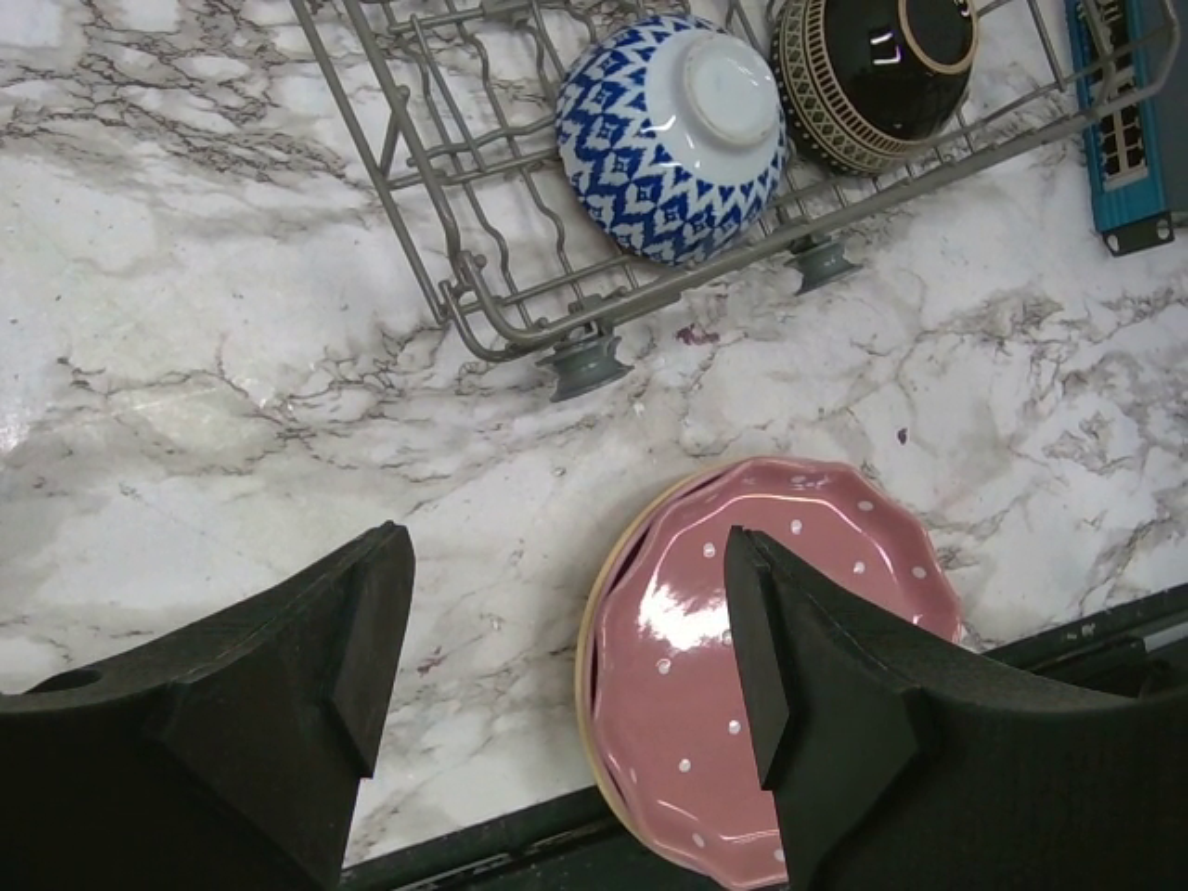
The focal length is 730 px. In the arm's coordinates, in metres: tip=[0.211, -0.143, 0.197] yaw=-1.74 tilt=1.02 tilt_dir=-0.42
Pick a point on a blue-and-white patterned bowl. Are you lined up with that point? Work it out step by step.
Blue-and-white patterned bowl: at (671, 116)
Spot straight below the gripper: (423, 533)
Gap right in the picture ≈ 0.086 m
Gap up in the picture ≈ 0.174 m
Picture right, in the arm's axes = (cos(yaw), sin(yaw)) = (cos(-1.74), sin(-1.74)) = (-0.168, -0.986)
Picture up, in the arm's axes = (-sin(yaw), cos(yaw)) = (0.986, -0.168)
Move = gap right × picture right + gap up × picture up = 0.086 × (-0.168, -0.986) + 0.174 × (0.986, -0.168) = (0.157, -0.114) m
New position = tip + move = (0.211, -0.143) + (0.157, -0.114) = (0.368, -0.257) m
Distance to move = √(0.157² + (-0.114)²) = 0.194 m
Lined up (within 0.02 m)? 0.194 ≥ 0.02, so no
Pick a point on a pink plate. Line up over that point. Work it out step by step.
Pink plate: at (671, 737)
Spot straight below the gripper: (423, 533)
Gap right in the picture ≈ 0.109 m
Gap up in the picture ≈ -0.093 m
Picture right, in the arm's axes = (cos(yaw), sin(yaw)) = (cos(-1.74), sin(-1.74)) = (-0.168, -0.986)
Picture up, in the arm's axes = (-sin(yaw), cos(yaw)) = (0.986, -0.168)
Move = gap right × picture right + gap up × picture up = 0.109 × (-0.168, -0.986) + (-0.093) × (0.986, -0.168) = (-0.110, -0.092) m
New position = tip + move = (0.211, -0.143) + (-0.110, -0.092) = (0.101, -0.235) m
Distance to move = √((-0.110)² + (-0.092)²) = 0.143 m
Lined up to begin with (within 0.02 m)? 0.143 ≥ 0.02, so no
